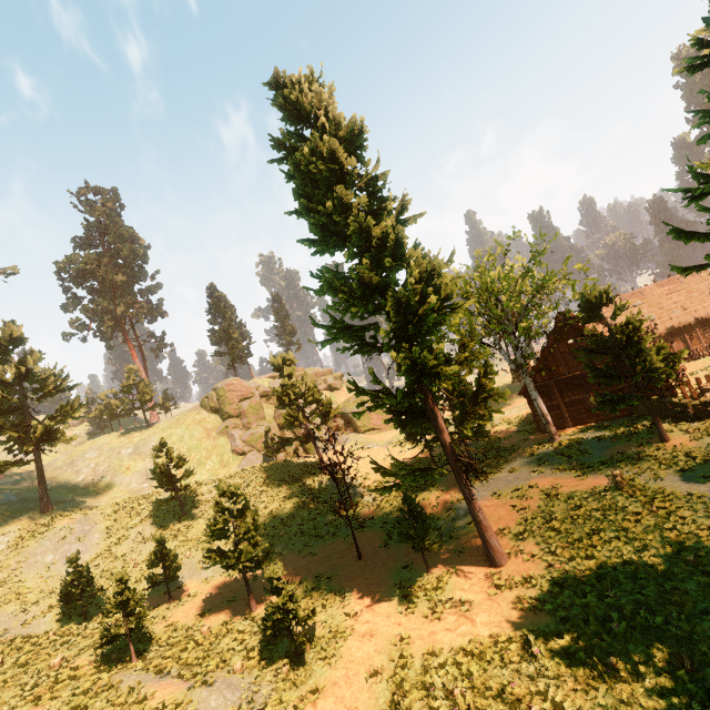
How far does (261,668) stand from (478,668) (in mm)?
8050

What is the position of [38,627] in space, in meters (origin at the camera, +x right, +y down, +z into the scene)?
(-16.77, 14.42, 18.80)

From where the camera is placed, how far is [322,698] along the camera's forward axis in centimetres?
1167

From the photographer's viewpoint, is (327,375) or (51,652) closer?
(51,652)

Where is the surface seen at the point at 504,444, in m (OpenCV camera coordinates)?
(11.76, 7.04, 27.98)

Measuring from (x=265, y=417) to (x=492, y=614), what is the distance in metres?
34.8

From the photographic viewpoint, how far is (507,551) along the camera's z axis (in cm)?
1562

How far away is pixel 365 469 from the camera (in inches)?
1287

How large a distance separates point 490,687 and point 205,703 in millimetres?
9048

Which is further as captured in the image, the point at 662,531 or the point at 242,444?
the point at 242,444

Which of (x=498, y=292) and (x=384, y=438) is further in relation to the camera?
(x=384, y=438)

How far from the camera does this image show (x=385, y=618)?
1448cm

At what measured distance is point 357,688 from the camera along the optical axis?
11688mm

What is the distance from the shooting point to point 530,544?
15516mm

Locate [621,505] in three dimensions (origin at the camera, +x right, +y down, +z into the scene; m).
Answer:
(11.22, 6.32, 14.93)

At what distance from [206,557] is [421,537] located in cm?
1025

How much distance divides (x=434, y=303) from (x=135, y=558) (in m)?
25.3

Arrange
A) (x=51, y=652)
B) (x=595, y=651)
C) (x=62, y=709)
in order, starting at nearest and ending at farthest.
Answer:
(x=595, y=651) → (x=62, y=709) → (x=51, y=652)

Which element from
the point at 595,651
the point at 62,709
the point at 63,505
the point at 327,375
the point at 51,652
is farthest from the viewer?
the point at 327,375

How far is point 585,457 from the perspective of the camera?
20.0m

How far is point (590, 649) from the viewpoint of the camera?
1024 centimetres

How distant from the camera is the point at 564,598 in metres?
12.2

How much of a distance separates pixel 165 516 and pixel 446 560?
22.2m
